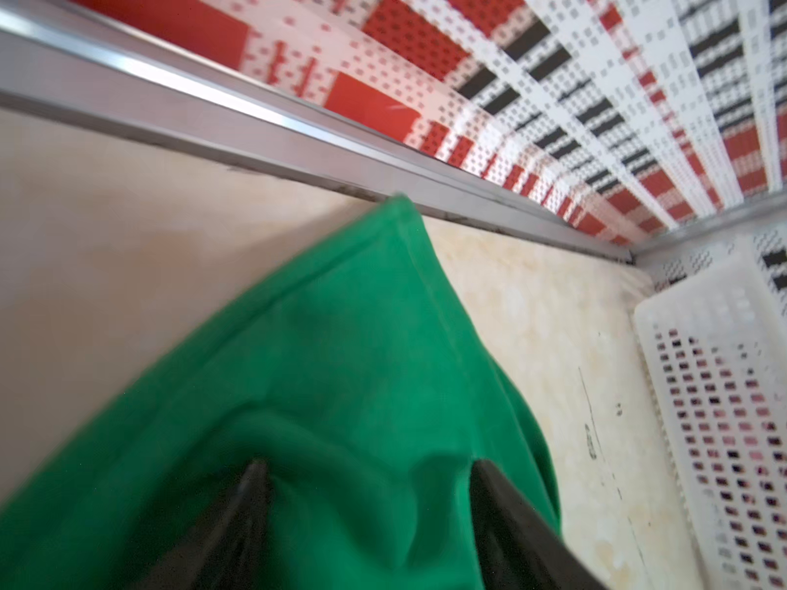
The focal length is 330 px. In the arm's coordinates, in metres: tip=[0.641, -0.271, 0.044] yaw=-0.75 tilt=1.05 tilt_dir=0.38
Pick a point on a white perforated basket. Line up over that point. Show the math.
White perforated basket: at (706, 315)
Where the gripper would land: (320, 479)
Gap right in the image ~ 0.376 m
Gap up in the image ~ 0.119 m
Image right, in the arm's axes = (cos(yaw), sin(yaw)) = (cos(-0.75), sin(-0.75)) = (0.732, -0.682)
Image up, in the arm's axes = (-sin(yaw), cos(yaw)) = (0.682, 0.732)
Move = gap right * image right + gap up * image up = 0.376 * (0.732, -0.682) + 0.119 * (0.682, 0.732) = (0.356, -0.169) m
Goal = tip + move = (0.641, -0.271) + (0.356, -0.169) = (0.997, -0.440) m
Distance to move = sqrt(0.356**2 + (-0.169)**2) = 0.394 m
Lined up already (within 0.02 m)? 0.394 >= 0.02, so no
